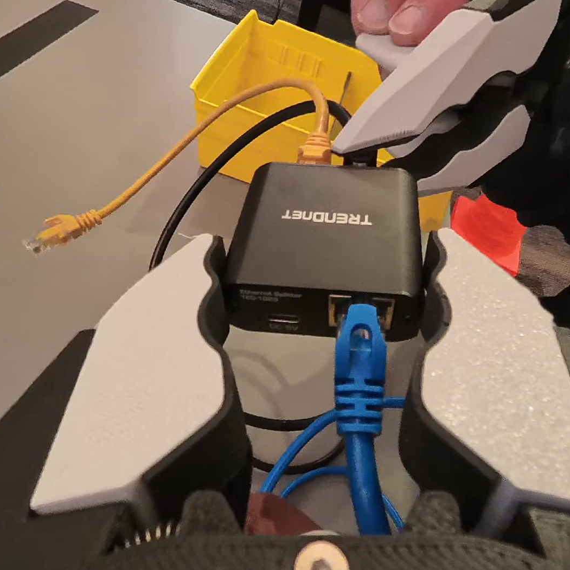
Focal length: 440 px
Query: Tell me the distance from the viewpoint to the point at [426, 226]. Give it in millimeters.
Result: Close to 482 millimeters.
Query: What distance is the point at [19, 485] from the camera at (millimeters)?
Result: About 66 millimeters.
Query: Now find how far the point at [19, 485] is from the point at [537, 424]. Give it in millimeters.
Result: Just about 77 millimeters.
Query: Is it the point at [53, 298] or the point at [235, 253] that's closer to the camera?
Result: The closer one is the point at [235, 253].
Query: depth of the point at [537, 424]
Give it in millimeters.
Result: I'd say 67 millimeters.
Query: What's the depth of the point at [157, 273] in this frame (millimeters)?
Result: About 108 millimeters from the camera.
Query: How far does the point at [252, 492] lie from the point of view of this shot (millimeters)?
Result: I'd say 327 millimeters.
